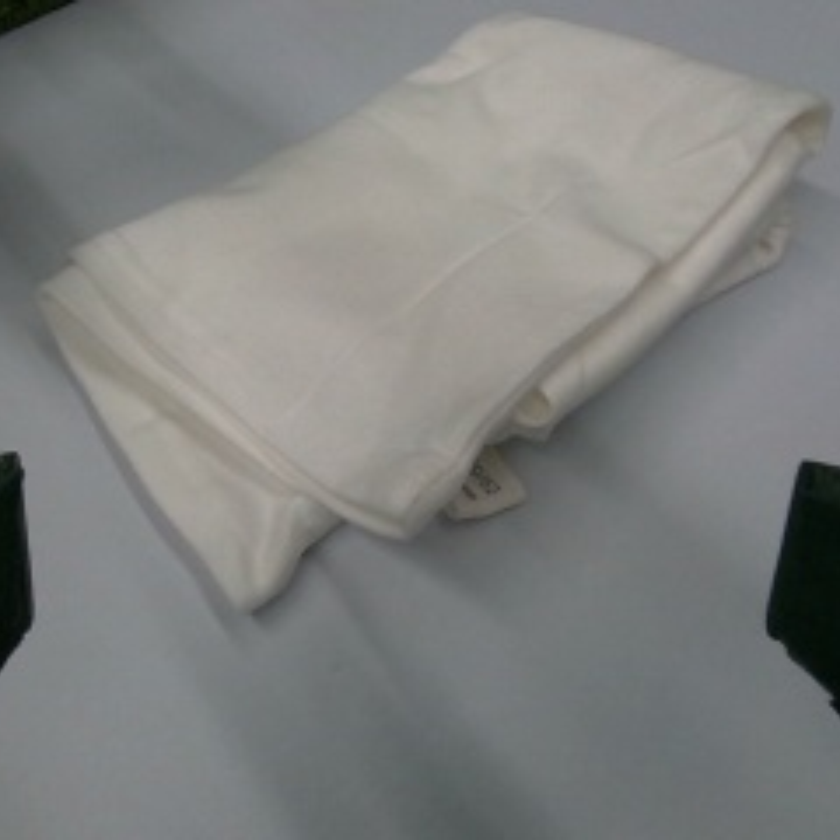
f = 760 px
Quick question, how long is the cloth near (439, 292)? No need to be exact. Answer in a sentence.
Along its longest axis, the cloth near (439, 292) measures 22 cm.
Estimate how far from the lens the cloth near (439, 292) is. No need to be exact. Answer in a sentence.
Along the camera's viewing axis, the cloth near (439, 292) is 21 cm out.
